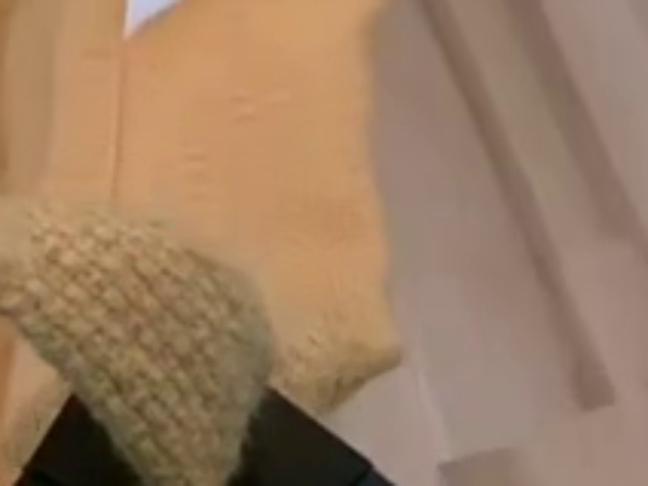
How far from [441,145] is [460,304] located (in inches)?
3.01

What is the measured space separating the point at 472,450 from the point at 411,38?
197mm

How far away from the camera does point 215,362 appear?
8.6 centimetres

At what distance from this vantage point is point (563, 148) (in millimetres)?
508

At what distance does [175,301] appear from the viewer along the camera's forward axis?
84 mm

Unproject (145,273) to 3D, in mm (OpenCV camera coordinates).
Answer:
(-15, 3, 83)

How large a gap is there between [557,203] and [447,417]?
118mm

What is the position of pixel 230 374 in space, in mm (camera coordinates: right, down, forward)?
(-8, 11, 87)

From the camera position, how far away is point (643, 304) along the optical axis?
1.619 feet

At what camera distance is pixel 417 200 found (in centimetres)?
47.9

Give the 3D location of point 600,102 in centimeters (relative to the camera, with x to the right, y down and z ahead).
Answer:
(12.8, -6.8, 52.2)

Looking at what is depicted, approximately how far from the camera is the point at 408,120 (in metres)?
0.490

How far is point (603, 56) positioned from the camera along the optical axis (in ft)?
1.741

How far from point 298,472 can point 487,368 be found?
395mm

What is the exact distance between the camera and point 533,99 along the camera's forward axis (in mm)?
512

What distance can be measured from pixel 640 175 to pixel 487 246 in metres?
0.087

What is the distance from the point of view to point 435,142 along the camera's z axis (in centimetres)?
49.1
